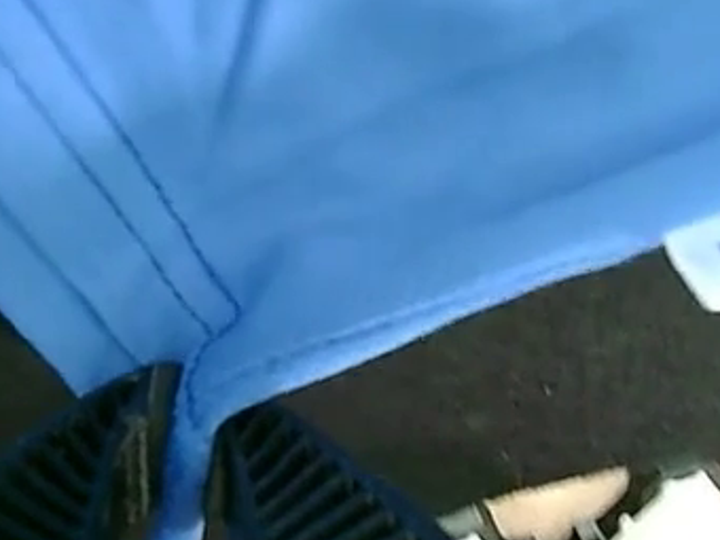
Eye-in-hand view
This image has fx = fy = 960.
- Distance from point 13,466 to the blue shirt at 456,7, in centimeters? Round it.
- 8 centimeters
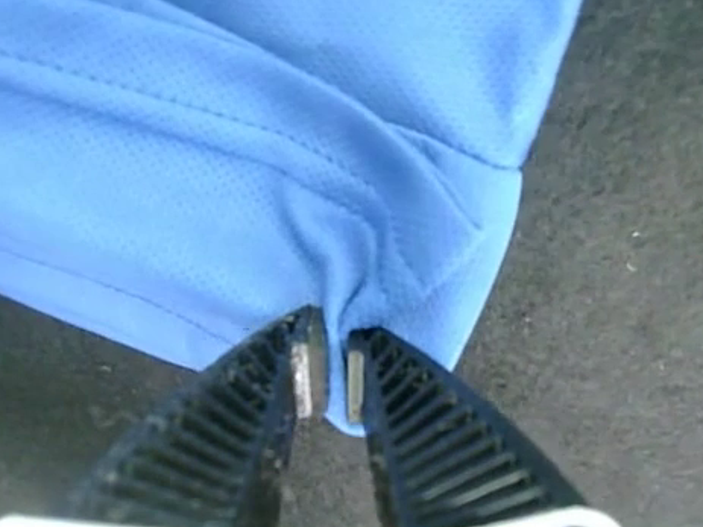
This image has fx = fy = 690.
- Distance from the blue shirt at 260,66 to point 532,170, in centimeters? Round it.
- 7 centimeters
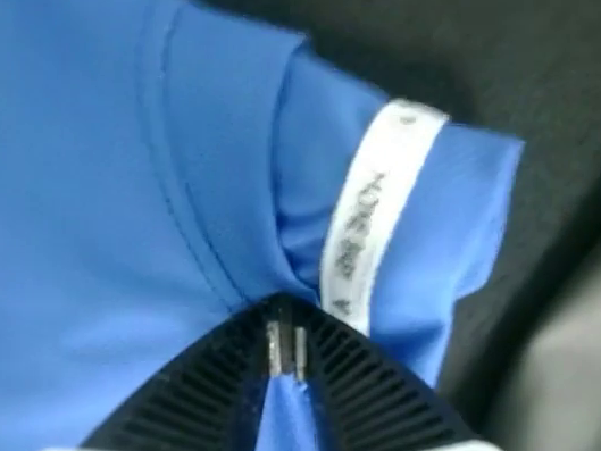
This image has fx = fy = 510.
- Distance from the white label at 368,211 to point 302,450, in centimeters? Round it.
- 6 centimeters
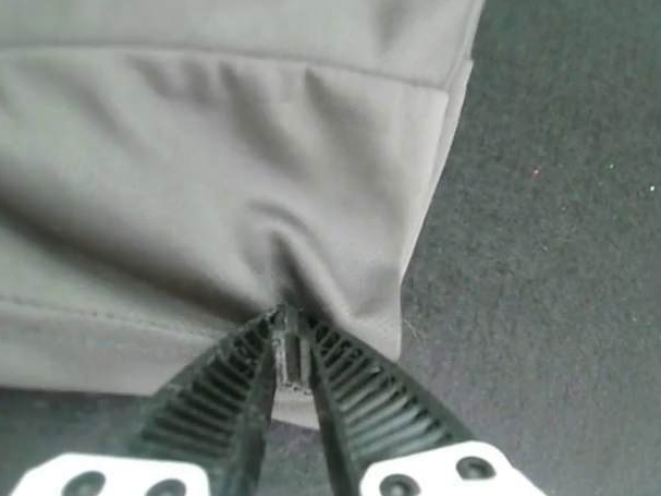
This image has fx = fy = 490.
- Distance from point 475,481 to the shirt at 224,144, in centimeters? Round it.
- 10 centimeters
